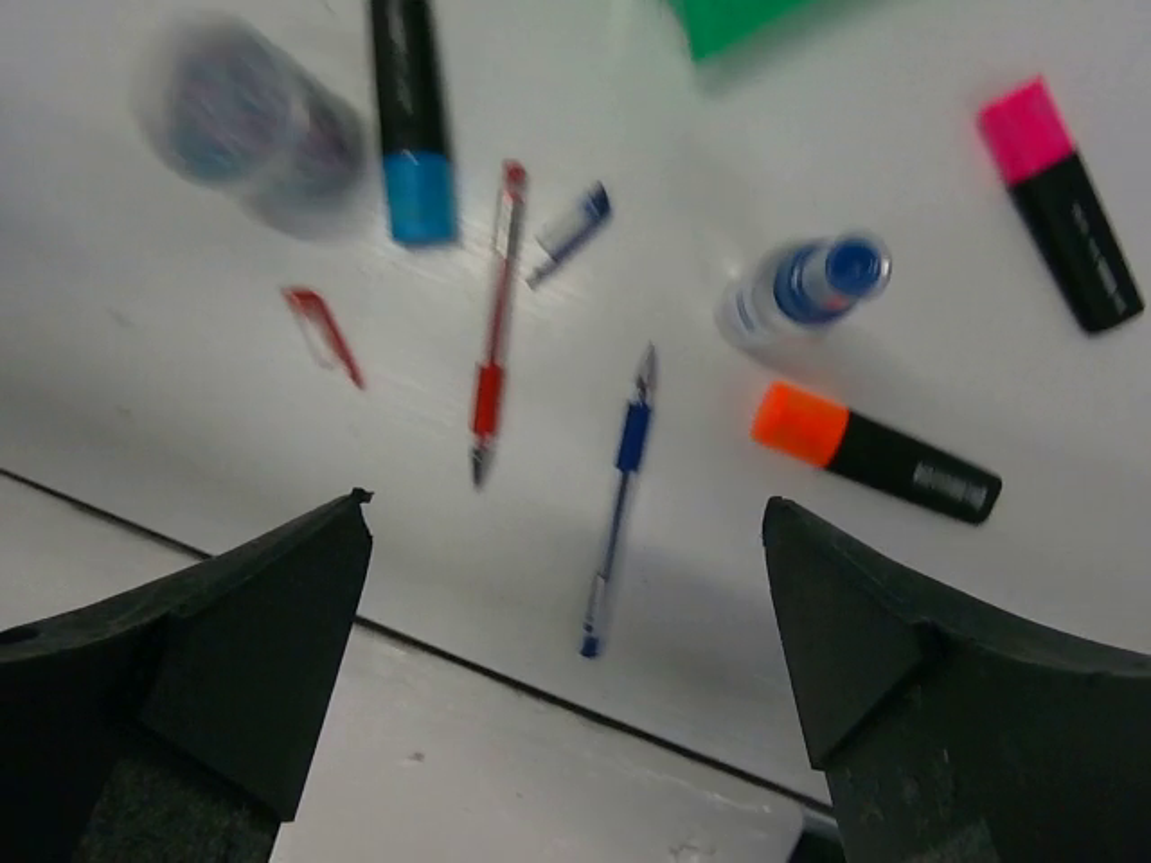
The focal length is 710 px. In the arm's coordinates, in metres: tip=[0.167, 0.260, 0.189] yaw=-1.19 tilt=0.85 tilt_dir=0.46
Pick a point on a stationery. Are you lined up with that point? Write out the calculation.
Stationery: at (632, 437)
Spot straight below the gripper: (612, 463)
Gap right in the picture ≈ 0.008 m
Gap up in the picture ≈ 0.011 m
Picture right, in the arm's axes = (cos(yaw), sin(yaw)) = (cos(-1.19), sin(-1.19)) = (0.372, -0.928)
Picture up, in the arm's axes = (-sin(yaw), cos(yaw)) = (0.928, 0.372)
Move = gap right × picture right + gap up × picture up = 0.008 × (0.372, -0.928) + 0.011 × (0.928, 0.372) = (0.013, -0.003) m
Target = tip + move = (0.167, 0.260) + (0.013, -0.003) = (0.180, 0.257) m
Distance to move = √(0.013² + (-0.003)²) = 0.013 m
Lined up (within 0.02 m)? 0.013 < 0.02, so yes
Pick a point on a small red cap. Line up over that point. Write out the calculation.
Small red cap: at (324, 333)
Spot straight below the gripper: (612, 463)
Gap right in the picture ≈ -0.124 m
Gap up in the picture ≈ 0.056 m
Picture right, in the arm's axes = (cos(yaw), sin(yaw)) = (cos(-1.19), sin(-1.19)) = (0.372, -0.928)
Picture up, in the arm's axes = (-sin(yaw), cos(yaw)) = (0.928, 0.372)
Move = gap right × picture right + gap up × picture up = -0.124 × (0.372, -0.928) + 0.056 × (0.928, 0.372) = (0.006, 0.136) m
Target = tip + move = (0.167, 0.260) + (0.006, 0.136) = (0.173, 0.396) m
Distance to move = √(0.006² + 0.136²) = 0.136 m
Already lined up (within 0.02 m)? 0.136 ≥ 0.02, so no
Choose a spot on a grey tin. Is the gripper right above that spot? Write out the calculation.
Grey tin: at (225, 126)
Spot straight below the gripper: (612, 463)
Gap right in the picture ≈ -0.139 m
Gap up in the picture ≈ 0.128 m
Picture right, in the arm's axes = (cos(yaw), sin(yaw)) = (cos(-1.19), sin(-1.19)) = (0.372, -0.928)
Picture up, in the arm's axes = (-sin(yaw), cos(yaw)) = (0.928, 0.372)
Move = gap right × picture right + gap up × picture up = -0.139 × (0.372, -0.928) + 0.128 × (0.928, 0.372) = (0.067, 0.177) m
Target = tip + move = (0.167, 0.260) + (0.067, 0.177) = (0.234, 0.437) m
Distance to move = √(0.067² + 0.177²) = 0.189 m
Lined up (within 0.02 m)? 0.189 ≥ 0.02, so no
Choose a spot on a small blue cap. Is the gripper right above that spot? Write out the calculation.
Small blue cap: at (572, 220)
Spot straight below the gripper: (612, 463)
Gap right in the picture ≈ -0.017 m
Gap up in the picture ≈ 0.103 m
Picture right, in the arm's axes = (cos(yaw), sin(yaw)) = (cos(-1.19), sin(-1.19)) = (0.372, -0.928)
Picture up, in the arm's axes = (-sin(yaw), cos(yaw)) = (0.928, 0.372)
Move = gap right × picture right + gap up × picture up = -0.017 × (0.372, -0.928) + 0.103 × (0.928, 0.372) = (0.089, 0.054) m
Target = tip + move = (0.167, 0.260) + (0.089, 0.054) = (0.256, 0.314) m
Distance to move = √(0.089² + 0.054²) = 0.104 m
Lined up (within 0.02 m)? 0.104 ≥ 0.02, so no
